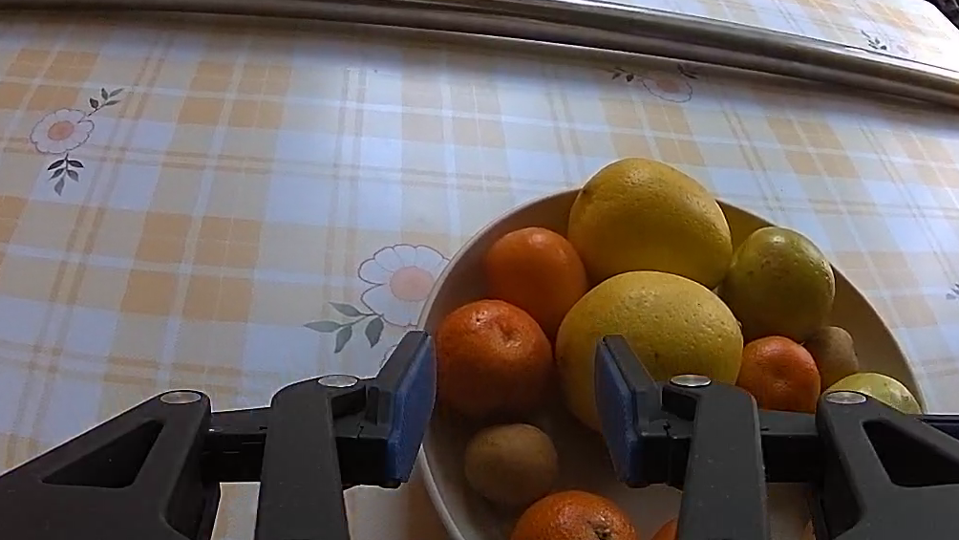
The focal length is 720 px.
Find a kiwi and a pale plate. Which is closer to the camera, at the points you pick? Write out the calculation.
Kiwi: at (511, 460), depth: about 19.6 cm
Pale plate: at (580, 472), depth: about 21.6 cm
Compare the depths: 19.6 < 21.6
Closer: kiwi
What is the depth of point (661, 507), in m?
0.215
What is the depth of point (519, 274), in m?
0.239
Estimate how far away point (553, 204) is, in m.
0.274
